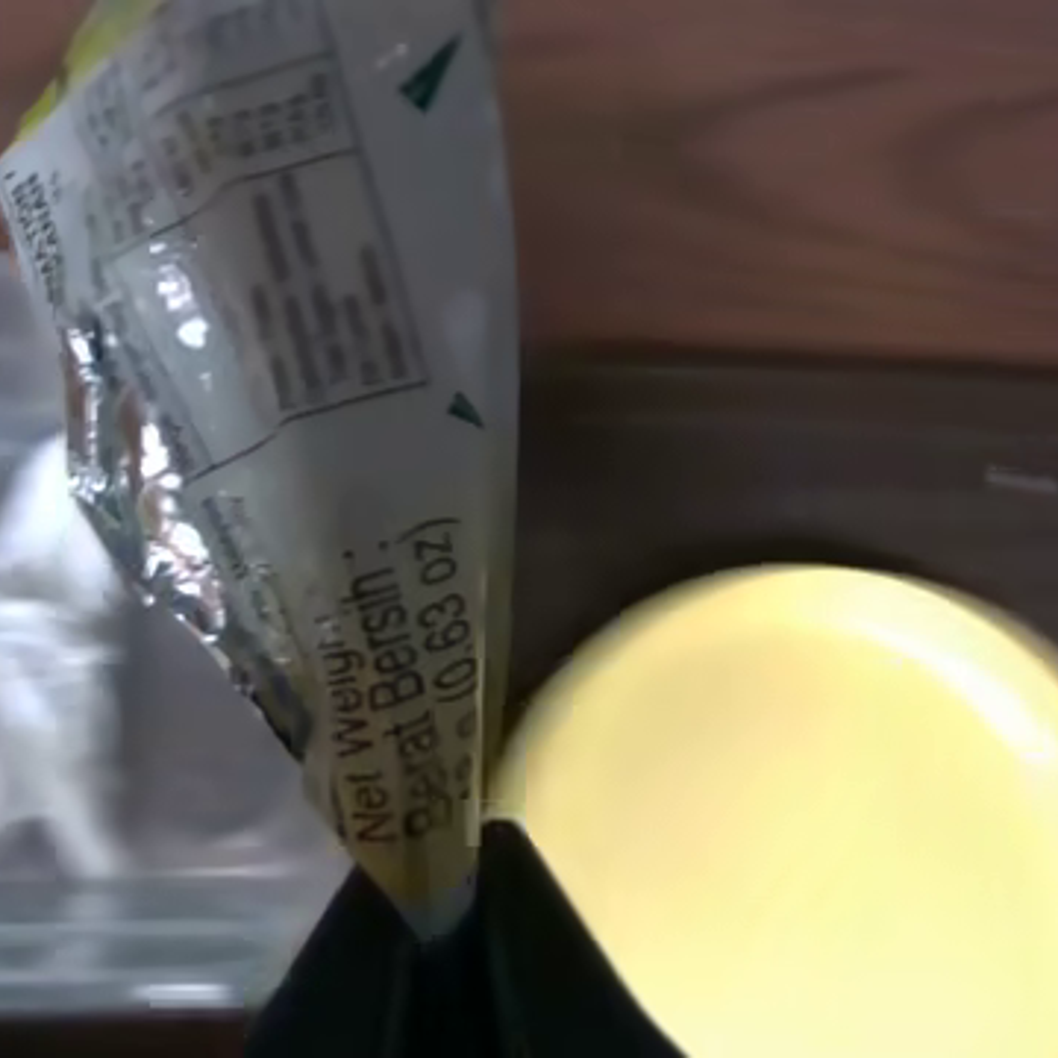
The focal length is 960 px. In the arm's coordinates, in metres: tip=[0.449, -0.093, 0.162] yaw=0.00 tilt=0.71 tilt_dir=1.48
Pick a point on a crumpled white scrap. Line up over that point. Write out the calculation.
Crumpled white scrap: pixel (22, 692)
Spot straight below the gripper: (431, 869)
Offset right in the image ≈ -0.095 m
Offset up in the image ≈ 0.029 m
Image right, in the arm's axes = (cos(yaw), sin(yaw)) = (cos(0.00), sin(0.00)) = (1.000, 0.000)
Image up, in the arm's axes = (-sin(yaw), cos(yaw)) = (0.000, 1.000)
Move = offset right × image right + offset up × image up = -0.095 × (1.000, 0.000) + 0.029 × (0.000, 1.000) = (-0.095, 0.029) m
New position = tip + move = (0.449, -0.093) + (-0.095, 0.029) = (0.354, -0.064) m
Distance to move = √((-0.095)² + 0.029²) = 0.099 m
Lined up already (within 0.02 m)? 0.099 ≥ 0.02, so no
